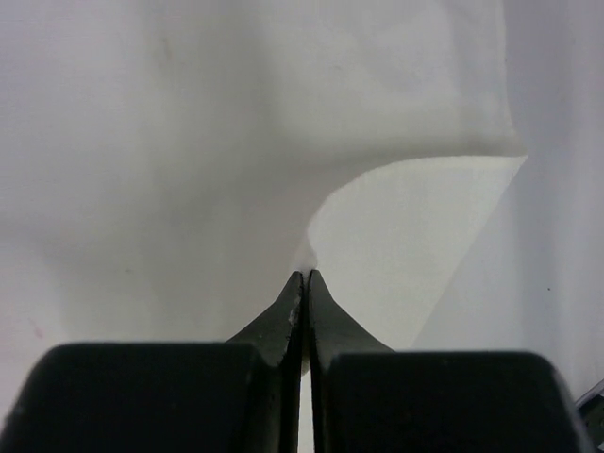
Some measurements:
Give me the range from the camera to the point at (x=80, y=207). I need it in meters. 0.195 m.
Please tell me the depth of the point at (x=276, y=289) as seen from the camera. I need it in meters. 0.255 m.
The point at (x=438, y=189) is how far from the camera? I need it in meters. 0.306 m.
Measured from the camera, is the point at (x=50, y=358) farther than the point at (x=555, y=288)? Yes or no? No.
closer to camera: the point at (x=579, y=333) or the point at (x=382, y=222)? The point at (x=382, y=222).
